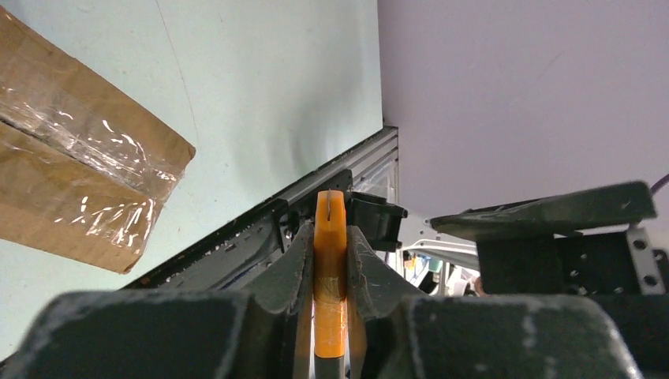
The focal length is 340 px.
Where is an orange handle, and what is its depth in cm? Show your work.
Location: (330, 209)
Opposite edges: (329, 357), (330, 190)
Size in the image = sqrt((330 - 329)^2 + (357 - 190)^2) = 167 px
True size: about 5.6 cm
Distance = focal length * true size / size in the image = 340 * 5.6 / 167 = 11.4 cm
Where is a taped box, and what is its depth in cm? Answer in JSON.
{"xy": [94, 157], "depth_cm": 14.2}
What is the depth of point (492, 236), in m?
0.217
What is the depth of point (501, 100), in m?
0.625
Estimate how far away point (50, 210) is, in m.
0.134
